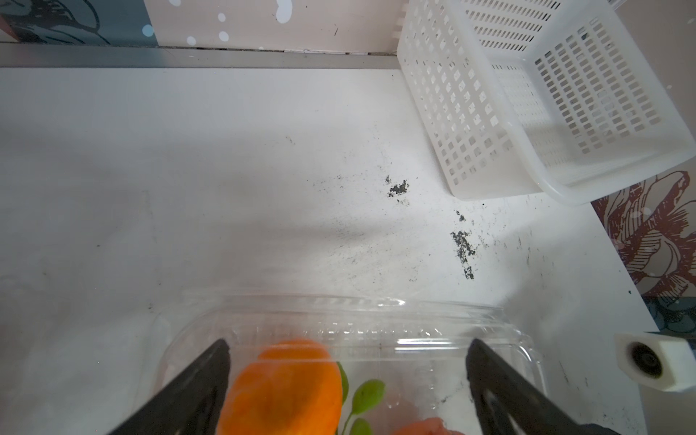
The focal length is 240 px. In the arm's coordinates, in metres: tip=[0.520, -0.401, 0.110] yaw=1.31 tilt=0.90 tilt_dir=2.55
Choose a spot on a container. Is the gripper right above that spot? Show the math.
Container: pixel (397, 342)
Spot straight below the gripper: (297, 333)
Error right in the picture ≈ 0.083 m
Error up in the picture ≈ -0.008 m
Picture right, in the arm's axes = (cos(yaw), sin(yaw)) = (cos(1.31), sin(1.31)) = (0.258, 0.966)
Picture up, in the arm's axes = (-sin(yaw), cos(yaw)) = (-0.966, 0.258)
Move = error right × picture right + error up × picture up = 0.083 × (0.258, 0.966) + (-0.008) × (-0.966, 0.258) = (0.029, 0.078) m
Target = tip + move = (0.520, -0.401) + (0.029, 0.078) = (0.549, -0.323) m
Length of the move = √(0.029² + 0.078²) = 0.083 m
Lined up (within 0.02 m)? 0.083 ≥ 0.02, so no
